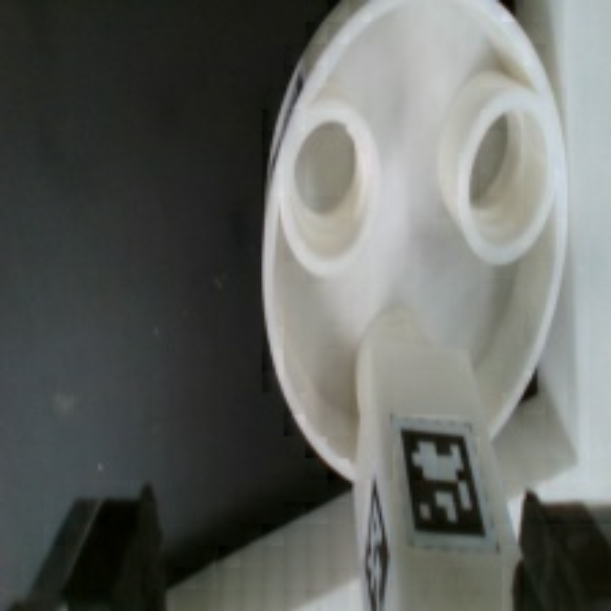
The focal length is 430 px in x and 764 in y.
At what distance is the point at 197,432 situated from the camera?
18.6cm

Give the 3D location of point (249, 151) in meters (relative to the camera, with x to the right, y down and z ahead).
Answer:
(-0.023, -0.031, 0.160)

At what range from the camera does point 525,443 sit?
0.178m

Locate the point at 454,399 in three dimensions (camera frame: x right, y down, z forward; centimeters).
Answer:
(4.7, 1.8, 14.2)

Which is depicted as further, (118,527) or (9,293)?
(9,293)

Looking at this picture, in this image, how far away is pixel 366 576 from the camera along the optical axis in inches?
5.64

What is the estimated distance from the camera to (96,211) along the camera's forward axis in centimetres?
16.2

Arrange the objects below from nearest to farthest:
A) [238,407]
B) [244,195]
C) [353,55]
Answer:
[353,55]
[244,195]
[238,407]

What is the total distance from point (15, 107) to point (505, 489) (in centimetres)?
19.8

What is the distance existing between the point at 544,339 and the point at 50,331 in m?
0.187

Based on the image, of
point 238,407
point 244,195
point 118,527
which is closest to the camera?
point 118,527

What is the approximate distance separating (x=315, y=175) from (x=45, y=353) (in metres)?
0.116

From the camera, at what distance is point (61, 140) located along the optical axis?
0.510 feet

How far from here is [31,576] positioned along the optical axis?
0.646 feet

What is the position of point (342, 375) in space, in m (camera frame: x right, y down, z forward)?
(0.013, 0.017, 0.173)

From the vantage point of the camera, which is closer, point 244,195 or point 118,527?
point 118,527

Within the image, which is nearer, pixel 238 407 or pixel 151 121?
pixel 151 121

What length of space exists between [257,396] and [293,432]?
0.018 metres

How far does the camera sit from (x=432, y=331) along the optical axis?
0.566 feet

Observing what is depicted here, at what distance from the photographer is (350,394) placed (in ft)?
0.576

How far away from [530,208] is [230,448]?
0.425 ft

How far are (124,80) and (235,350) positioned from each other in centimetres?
7.0

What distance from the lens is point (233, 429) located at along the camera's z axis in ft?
0.612
